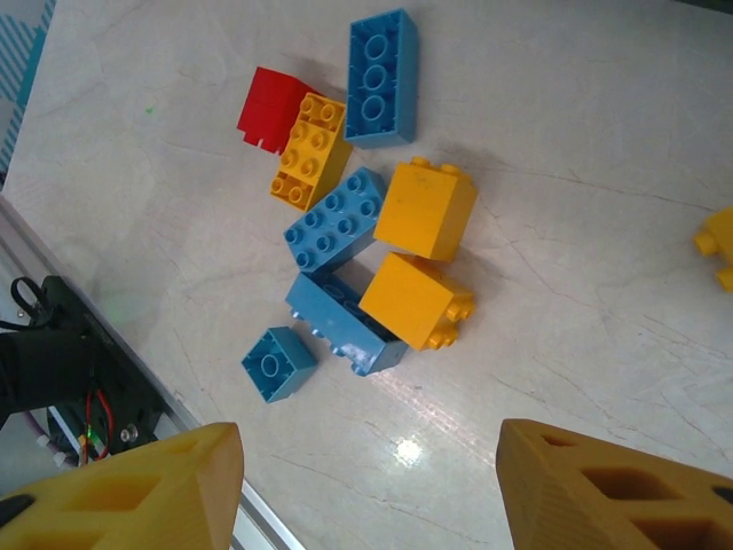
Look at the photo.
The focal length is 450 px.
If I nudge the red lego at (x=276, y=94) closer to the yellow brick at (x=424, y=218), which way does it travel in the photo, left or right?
Right.

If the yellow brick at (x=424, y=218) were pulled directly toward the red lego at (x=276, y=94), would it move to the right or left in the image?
Left.

